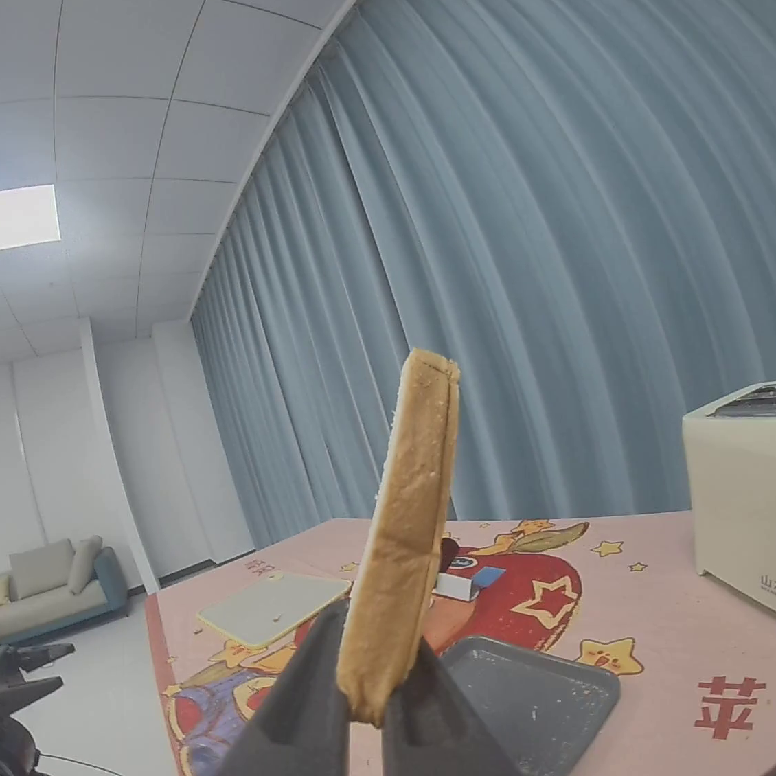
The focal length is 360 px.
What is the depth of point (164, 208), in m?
2.011
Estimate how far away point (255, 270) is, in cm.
218.9
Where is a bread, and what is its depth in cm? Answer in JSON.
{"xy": [398, 568], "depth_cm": 6.5}
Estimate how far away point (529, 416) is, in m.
1.039
